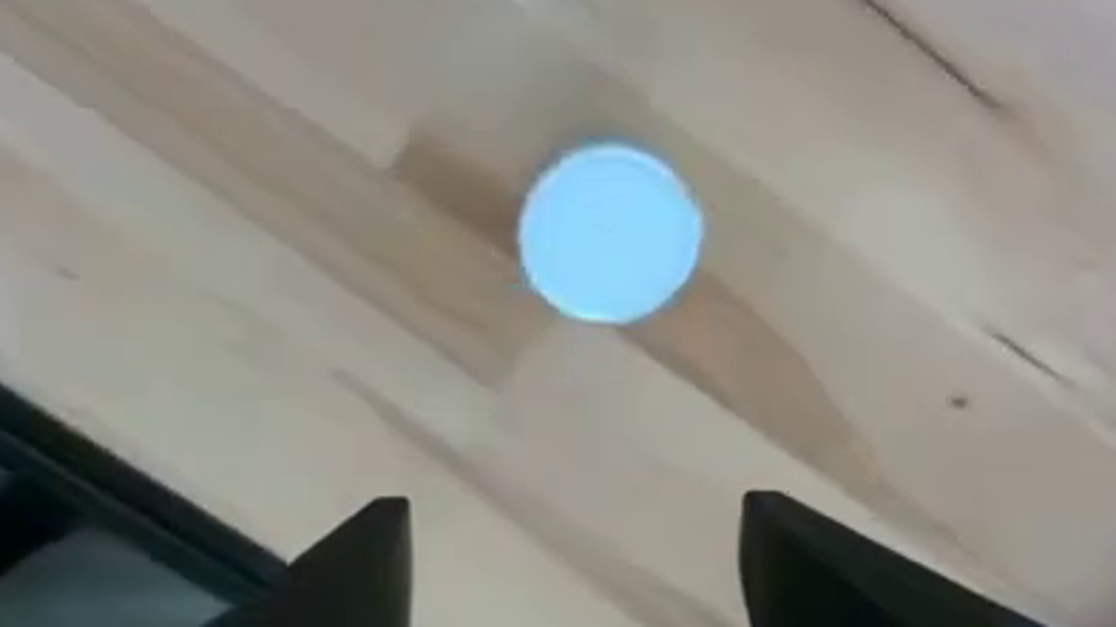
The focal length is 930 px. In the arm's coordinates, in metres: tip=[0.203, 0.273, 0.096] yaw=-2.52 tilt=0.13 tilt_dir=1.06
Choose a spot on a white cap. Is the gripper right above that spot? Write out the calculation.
White cap: pixel (611, 217)
Where the gripper would land: (611, 280)
Error right in the picture: about 0.000 m
Error up in the picture: about 0.027 m
Picture right, in the arm's axes = (cos(yaw), sin(yaw)) = (cos(-2.52), sin(-2.52)) = (-0.813, -0.582)
Picture up, in the arm's axes = (-sin(yaw), cos(yaw)) = (0.582, -0.813)
Move = error right * picture right + error up * picture up = 0.000 * (-0.813, -0.582) + 0.027 * (0.582, -0.813) = (0.016, -0.022) m
Target = tip + move = (0.203, 0.273) + (0.016, -0.022) = (0.219, 0.251) m
Distance to move = sqrt(0.016^2 + (-0.022)^2) = 0.027 m
Lined up (within 0.02 m)? 0.027 >= 0.02, so no
